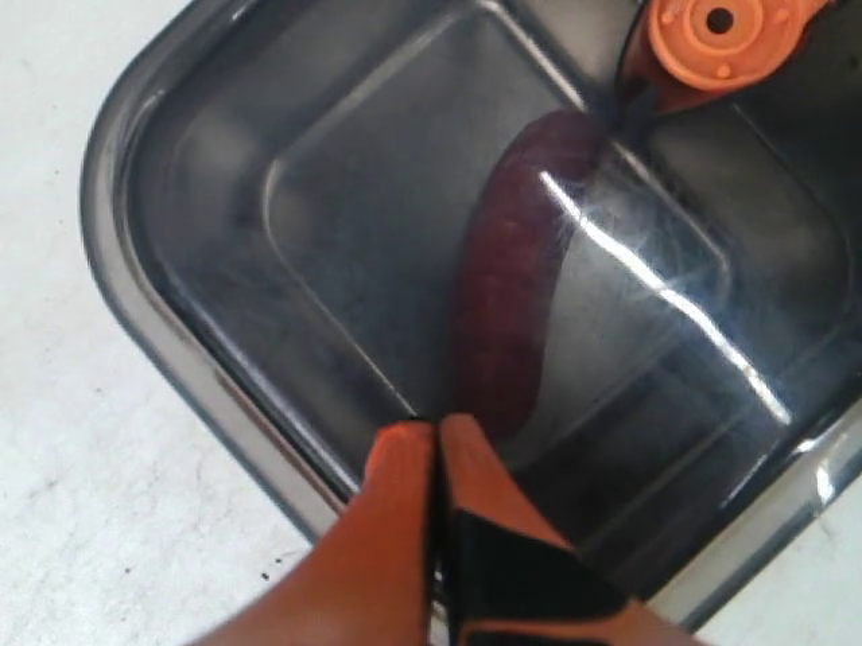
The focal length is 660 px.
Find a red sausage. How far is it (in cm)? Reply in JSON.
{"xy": [519, 269], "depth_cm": 17.5}
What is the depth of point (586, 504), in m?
0.191
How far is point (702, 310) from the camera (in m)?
0.191
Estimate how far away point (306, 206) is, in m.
0.194
